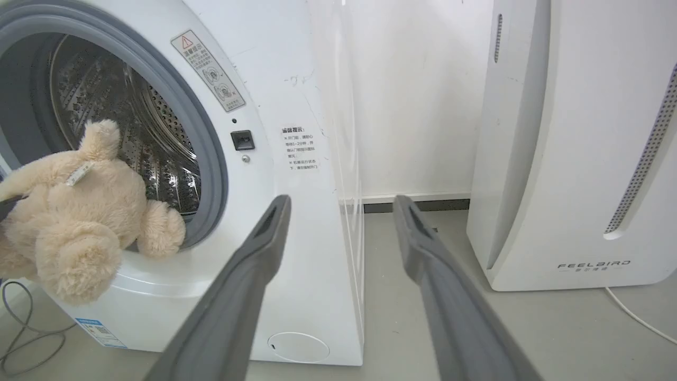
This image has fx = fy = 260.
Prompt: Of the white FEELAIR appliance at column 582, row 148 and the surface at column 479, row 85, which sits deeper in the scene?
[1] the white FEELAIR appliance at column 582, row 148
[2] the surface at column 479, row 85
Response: 2

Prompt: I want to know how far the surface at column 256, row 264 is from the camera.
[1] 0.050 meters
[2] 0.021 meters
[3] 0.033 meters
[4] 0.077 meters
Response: 4

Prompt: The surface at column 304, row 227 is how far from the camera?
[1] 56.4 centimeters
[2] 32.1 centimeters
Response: 2

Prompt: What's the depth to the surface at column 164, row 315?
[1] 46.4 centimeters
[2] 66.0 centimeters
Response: 1

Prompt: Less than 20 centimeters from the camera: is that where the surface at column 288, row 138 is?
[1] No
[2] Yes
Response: 1

